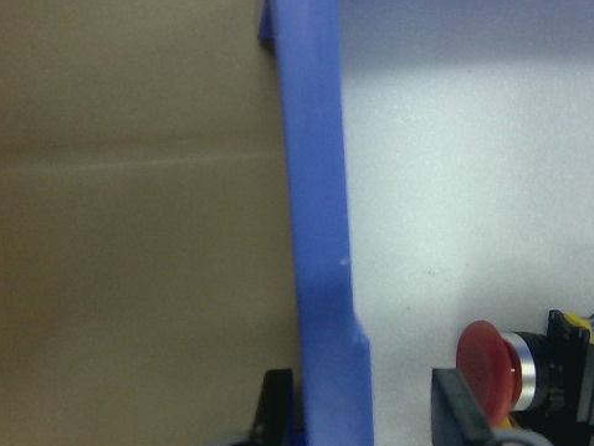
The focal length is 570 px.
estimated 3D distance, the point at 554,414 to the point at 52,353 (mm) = 196
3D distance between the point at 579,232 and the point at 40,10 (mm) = 225
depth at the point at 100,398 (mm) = 236
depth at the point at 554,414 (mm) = 220
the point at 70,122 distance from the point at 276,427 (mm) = 142
